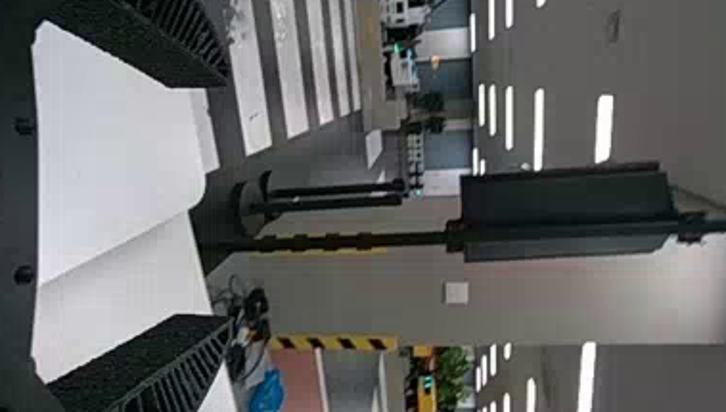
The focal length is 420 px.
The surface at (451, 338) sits 2.375 m from the camera.
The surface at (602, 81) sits 3.742 m from the camera.
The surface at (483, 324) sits 2.328 m from the camera.
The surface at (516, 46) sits 7.381 m from the camera.
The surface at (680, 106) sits 2.559 m from the camera.
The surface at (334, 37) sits 4.715 m from the camera.
